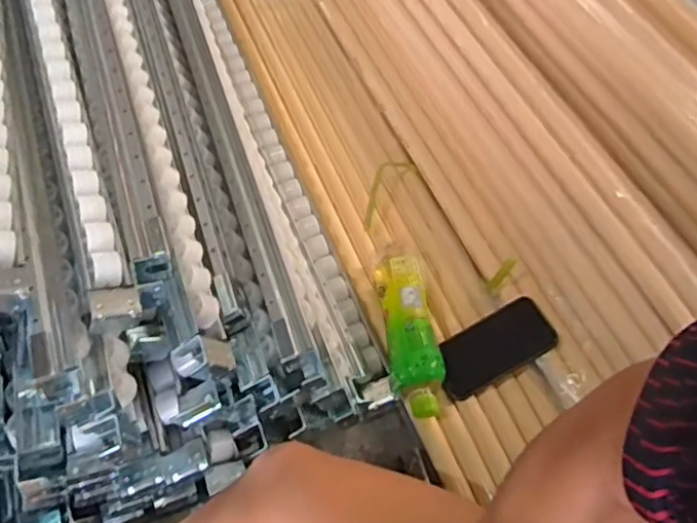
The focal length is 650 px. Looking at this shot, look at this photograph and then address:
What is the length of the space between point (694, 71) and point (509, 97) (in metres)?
0.258

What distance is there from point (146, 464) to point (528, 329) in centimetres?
46.7

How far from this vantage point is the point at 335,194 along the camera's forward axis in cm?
97.6

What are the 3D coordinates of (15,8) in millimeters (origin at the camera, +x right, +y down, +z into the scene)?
(-448, -340, 852)

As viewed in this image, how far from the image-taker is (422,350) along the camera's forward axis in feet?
2.602

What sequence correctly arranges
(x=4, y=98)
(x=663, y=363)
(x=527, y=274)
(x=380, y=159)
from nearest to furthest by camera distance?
(x=663, y=363) → (x=4, y=98) → (x=527, y=274) → (x=380, y=159)

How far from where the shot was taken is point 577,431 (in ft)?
1.391

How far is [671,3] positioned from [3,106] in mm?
950

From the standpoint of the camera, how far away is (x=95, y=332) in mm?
641

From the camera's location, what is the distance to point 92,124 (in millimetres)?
739

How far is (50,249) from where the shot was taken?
0.656 m

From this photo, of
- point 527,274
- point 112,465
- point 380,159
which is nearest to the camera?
point 112,465

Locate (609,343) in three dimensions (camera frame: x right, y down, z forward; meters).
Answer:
(0.307, 0.095, 0.783)

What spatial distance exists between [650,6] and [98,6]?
0.807 meters

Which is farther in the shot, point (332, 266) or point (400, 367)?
point (332, 266)

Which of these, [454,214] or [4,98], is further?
[454,214]

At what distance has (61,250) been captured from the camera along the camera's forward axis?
661mm

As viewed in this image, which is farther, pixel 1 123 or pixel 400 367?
pixel 400 367

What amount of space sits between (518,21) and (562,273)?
441 millimetres

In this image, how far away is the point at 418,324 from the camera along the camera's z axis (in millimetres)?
803

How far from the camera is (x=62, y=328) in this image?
611 mm

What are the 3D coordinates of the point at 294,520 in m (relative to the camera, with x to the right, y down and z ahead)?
(-0.050, 0.233, 0.612)

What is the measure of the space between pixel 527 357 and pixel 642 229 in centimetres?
20.8
